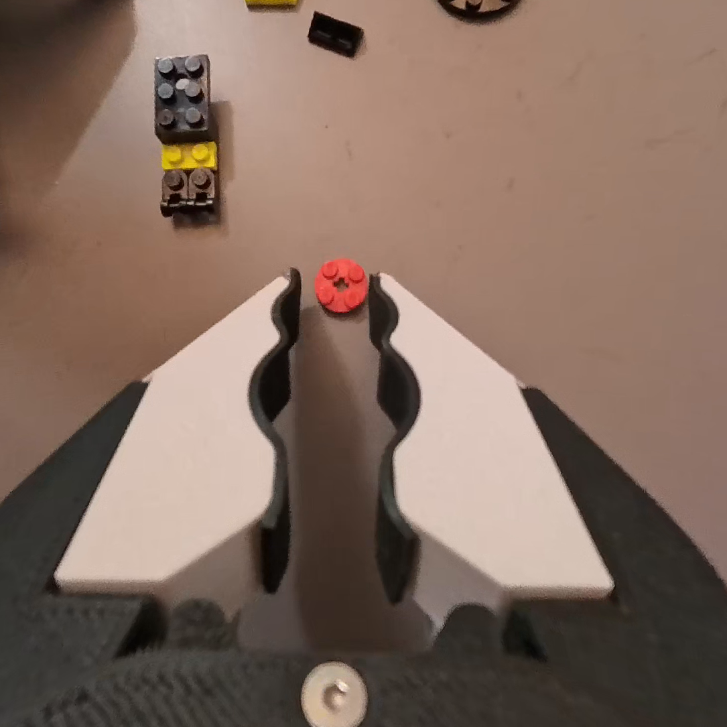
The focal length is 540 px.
measured depth of the spot at x=318, y=14 (centimeters):
16.0
the spot at x=122, y=355 or the spot at x=646, y=577 farther away:
spot at x=122, y=355
nearer of the spot at x=372, y=522 and the spot at x=272, y=495:
spot at x=272, y=495
the spot at x=200, y=450 camera depth (centimeters):
8.1
distance camera to the spot at x=323, y=240 (centimeters):
16.3
